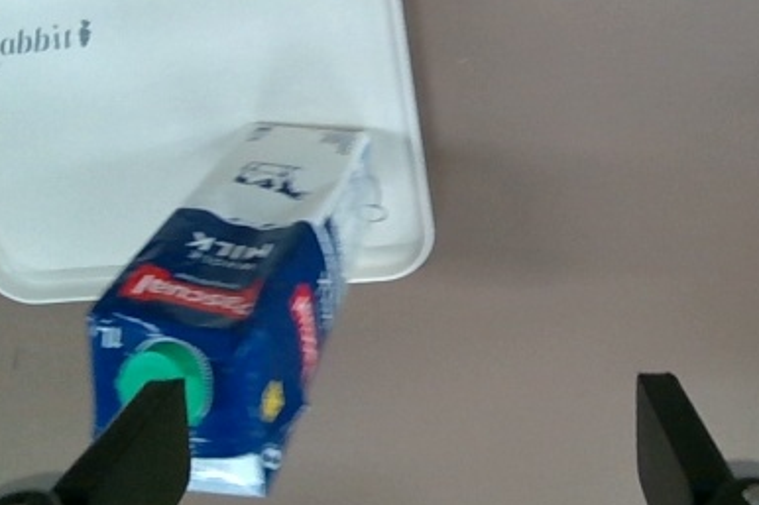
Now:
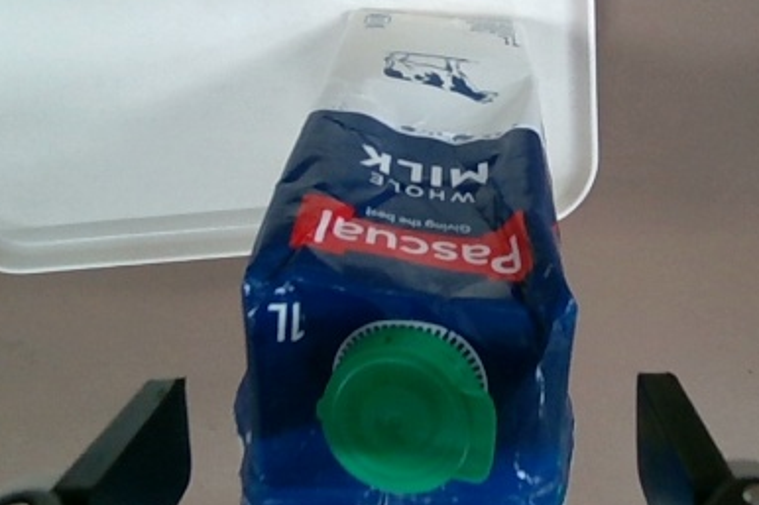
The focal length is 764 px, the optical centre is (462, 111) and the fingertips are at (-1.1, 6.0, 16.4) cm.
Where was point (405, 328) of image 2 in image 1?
[169, 343]
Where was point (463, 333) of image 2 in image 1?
[199, 347]
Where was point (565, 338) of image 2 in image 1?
[257, 352]
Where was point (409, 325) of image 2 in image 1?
[172, 341]
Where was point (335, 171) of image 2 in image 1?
[169, 249]
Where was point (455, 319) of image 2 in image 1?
[196, 339]
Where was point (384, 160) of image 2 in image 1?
[207, 241]
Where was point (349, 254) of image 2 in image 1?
[152, 301]
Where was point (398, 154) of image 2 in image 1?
[218, 237]
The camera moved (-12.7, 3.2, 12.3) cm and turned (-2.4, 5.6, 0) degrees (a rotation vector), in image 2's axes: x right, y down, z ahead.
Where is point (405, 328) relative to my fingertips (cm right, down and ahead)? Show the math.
Match in image 1: (169, 343)
Lens distortion: small
Corrected for the turn = (169, 343) rotated by (2.4, -5.6, 0) degrees = (84, 318)
Parallax in x = 84 - 405 = -321 px
Pixels from centre = 84 - 462 = -378 px
Depth = (focal length * move right - pixels from centre * move ahead) / parallax = (764 * (-12.7) - (-378) * 12.3) / (-321) = (-9702.8 - (-4649.4)) / (-321) = -5053.4 / (-321) = 15.7 cm
Right of the camera = (x - centre x) * depth / focal length = (405 - 462) * 15.7 / 764 = -1.2 cm
Down from the camera = (y - centre y) * depth / focal length = (328 - 111) * 15.7 / 764 = 4.5 cm
Offset = (right, down, depth) - fingertips = (-1.2, 4.5, 15.7) - (-1.1, 6.0, 16.4) = (-0.1, -1.5, -0.7) cm
Between the fingers? maybe
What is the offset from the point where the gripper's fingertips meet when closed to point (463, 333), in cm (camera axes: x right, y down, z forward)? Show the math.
Match in image 1: (199, 347)
Lens distortion: small
Corrected for the turn = (199, 347) rotated by (2.4, -5.6, 0) degrees = (116, 321)
Parallax in x = 116 - 463 = -347 px
Pixels from centre = 116 - 462 = -346 px
Depth = (focal length * move right - pixels from centre * move ahead) / parallax = (764 * (-12.7) - (-346) * 12.3) / (-347) = (-9702.8 - (-4255.8)) / (-347) = -5447 / (-347) = 15.7 cm
Right of the camera = (x - centre x) * depth / focal length = (463 - 462) * 15.7 / 764 = 0.0 cm
Down from the camera = (y - centre y) * depth / focal length = (333 - 111) * 15.7 / 764 = 4.6 cm
Offset = (right, down, depth) - fingertips = (0.0, 4.6, 15.7) - (-1.1, 6.0, 16.4) = (1.1, -1.4, -0.7) cm
Between the fingers? maybe
